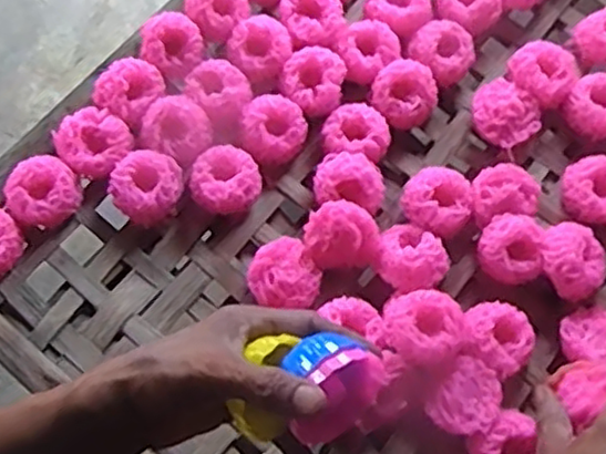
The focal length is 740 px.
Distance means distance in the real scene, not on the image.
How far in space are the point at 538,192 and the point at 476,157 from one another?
0.055m

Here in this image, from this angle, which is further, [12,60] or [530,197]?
[12,60]

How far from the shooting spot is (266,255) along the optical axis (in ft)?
1.769

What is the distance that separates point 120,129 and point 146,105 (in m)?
0.030

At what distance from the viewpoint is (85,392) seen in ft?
1.313

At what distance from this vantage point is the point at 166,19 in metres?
0.576

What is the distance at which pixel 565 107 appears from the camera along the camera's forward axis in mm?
602

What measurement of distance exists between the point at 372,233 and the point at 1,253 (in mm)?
269

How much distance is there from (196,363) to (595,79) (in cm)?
40.8

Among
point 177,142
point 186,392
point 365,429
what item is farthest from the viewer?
point 177,142

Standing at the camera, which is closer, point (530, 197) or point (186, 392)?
point (186, 392)

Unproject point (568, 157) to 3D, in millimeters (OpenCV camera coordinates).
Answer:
(213, -55, 604)

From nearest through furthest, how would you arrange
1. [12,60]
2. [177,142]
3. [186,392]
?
[186,392] < [177,142] < [12,60]

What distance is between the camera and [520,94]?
59.9cm

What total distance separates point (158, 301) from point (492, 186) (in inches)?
10.38

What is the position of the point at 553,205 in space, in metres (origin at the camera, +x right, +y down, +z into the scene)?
(0.195, -0.017, 0.588)

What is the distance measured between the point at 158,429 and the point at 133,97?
10.79 inches

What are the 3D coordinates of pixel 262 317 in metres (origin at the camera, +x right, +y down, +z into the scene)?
(-0.024, 0.053, 0.435)

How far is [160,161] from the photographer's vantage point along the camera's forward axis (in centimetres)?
55.4

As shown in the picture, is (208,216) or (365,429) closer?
(365,429)

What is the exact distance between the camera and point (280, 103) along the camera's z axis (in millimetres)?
579

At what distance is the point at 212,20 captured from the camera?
597 mm

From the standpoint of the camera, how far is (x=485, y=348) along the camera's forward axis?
522 mm
